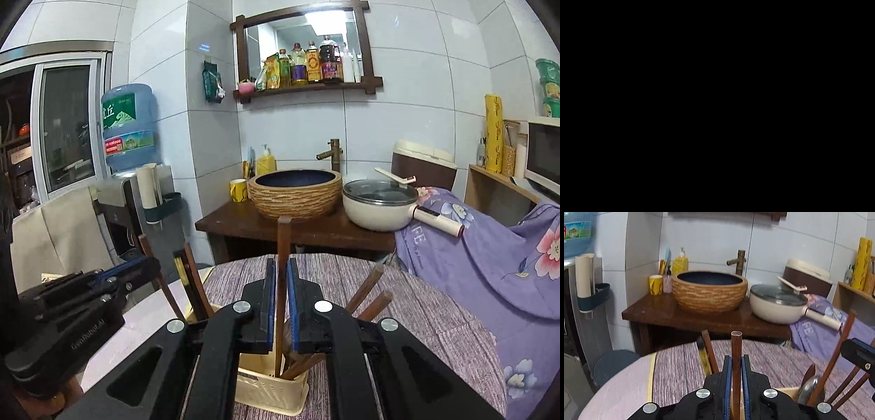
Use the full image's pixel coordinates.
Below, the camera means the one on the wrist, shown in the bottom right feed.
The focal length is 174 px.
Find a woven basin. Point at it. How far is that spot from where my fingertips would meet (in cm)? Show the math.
Where the fingertips would meet: at (737, 360), depth ≈ 13.1 cm
Woven basin: at (709, 292), depth ≈ 69.9 cm
Ahead = object depth − fingertip depth = 69.9 − 13.1 = 56.8 cm
Right of the fingertips ≈ -11.3 cm
Down from the fingertips ≈ -12.9 cm
Distance = √(ahead² + right² + down²) = √(56.8² + (-11.3)² + (-12.9)²) = 59.3 cm
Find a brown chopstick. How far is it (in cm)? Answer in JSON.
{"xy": [736, 351], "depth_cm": 11.7}
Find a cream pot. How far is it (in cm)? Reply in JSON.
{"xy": [777, 306], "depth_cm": 70.9}
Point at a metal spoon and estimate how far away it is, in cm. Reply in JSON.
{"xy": [808, 386], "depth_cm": 19.4}
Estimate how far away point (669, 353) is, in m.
0.475
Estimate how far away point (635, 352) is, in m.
0.849
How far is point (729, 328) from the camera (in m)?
0.718
